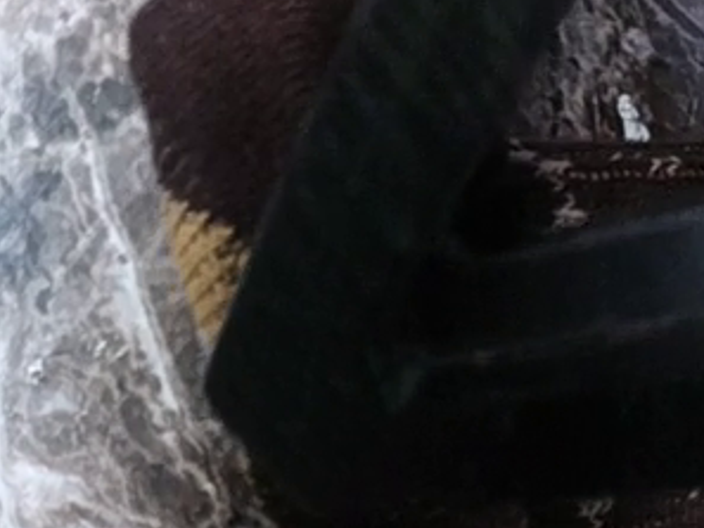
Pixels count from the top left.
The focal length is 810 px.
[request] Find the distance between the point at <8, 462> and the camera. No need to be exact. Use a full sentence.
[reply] Relative to the camera, the point at <8, 462> sits at a depth of 8 centimeters.
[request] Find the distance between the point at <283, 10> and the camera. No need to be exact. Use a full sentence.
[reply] Relative to the camera, the point at <283, 10> sits at a depth of 8 centimeters.
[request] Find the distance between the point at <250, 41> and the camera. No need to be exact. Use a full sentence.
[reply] Relative to the camera, the point at <250, 41> sits at a depth of 8 centimeters.
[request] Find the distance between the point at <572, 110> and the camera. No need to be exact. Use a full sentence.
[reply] Relative to the camera, the point at <572, 110> sits at a depth of 11 centimeters.
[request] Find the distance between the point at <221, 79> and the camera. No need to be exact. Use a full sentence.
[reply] Relative to the camera, the point at <221, 79> sits at a depth of 8 centimeters.
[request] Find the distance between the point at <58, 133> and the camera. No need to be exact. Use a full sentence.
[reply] Relative to the camera, the point at <58, 133> sits at a depth of 8 centimeters.
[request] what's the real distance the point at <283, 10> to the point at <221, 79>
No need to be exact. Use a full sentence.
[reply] Measured in 3D, the distance from the point at <283, 10> to the point at <221, 79> is 1 centimeter.
